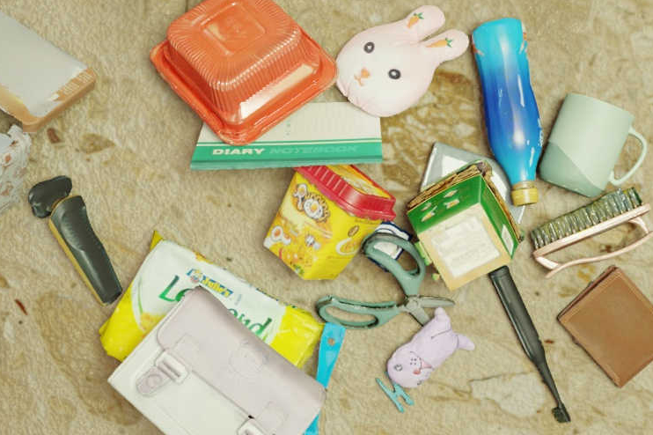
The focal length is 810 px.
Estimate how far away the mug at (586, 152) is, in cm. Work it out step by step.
Edges: (551, 128), (641, 163)
Actual size across the line of sight: about 11.4 cm
Apparent size = sqrt((641 - 551)^2 + (163 - 128)^2) = 97 px
Depth = focal length * actual size / apparent size = 810 * 11.4 / 97 = 95.2 cm
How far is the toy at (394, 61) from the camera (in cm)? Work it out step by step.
Edges: (441, 10), (351, 103)
Actual size across the line of sight: about 15.4 cm
Apparent size = sqrt((441 - 351)^2 + (103 - 10)^2) = 129 px
Depth = focal length * actual size / apparent size = 810 * 15.4 / 129 = 96.7 cm
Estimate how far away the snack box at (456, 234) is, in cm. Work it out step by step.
Edges: (440, 179), (486, 274)
Actual size across the line of sight: about 12.1 cm
Apparent size = sqrt((486 - 440)^2 + (274 - 179)^2) = 106 px
Depth = focal length * actual size / apparent size = 810 * 12.1 / 106 = 92.5 cm
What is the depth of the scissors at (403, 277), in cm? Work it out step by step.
Edges: (320, 317), (418, 250)
Actual size across the line of sight: about 14.2 cm
Apparent size = sqrt((418 - 320)^2 + (317 - 250)^2) = 119 px
Depth = focal length * actual size / apparent size = 810 * 14.2 / 119 = 96.7 cm
